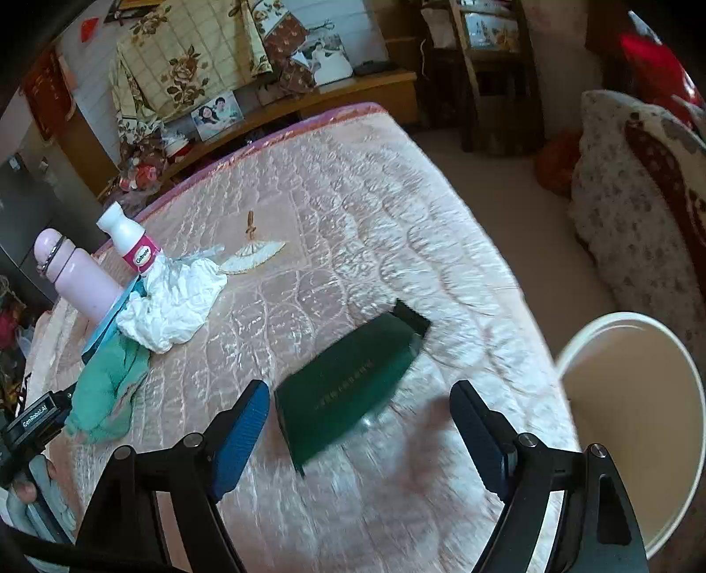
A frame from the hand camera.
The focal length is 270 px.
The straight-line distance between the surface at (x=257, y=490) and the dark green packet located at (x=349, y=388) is 8.1 cm.
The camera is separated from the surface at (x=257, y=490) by 11.5 cm.
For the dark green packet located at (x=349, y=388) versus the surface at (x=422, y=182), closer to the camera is the dark green packet located at (x=349, y=388).
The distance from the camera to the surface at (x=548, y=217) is 70.6 cm.
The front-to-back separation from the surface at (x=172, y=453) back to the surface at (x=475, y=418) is 2.5 cm.
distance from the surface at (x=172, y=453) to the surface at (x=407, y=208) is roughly 21.3 cm
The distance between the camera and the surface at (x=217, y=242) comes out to 25.9 cm.
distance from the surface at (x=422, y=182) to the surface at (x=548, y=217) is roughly 79.0 cm
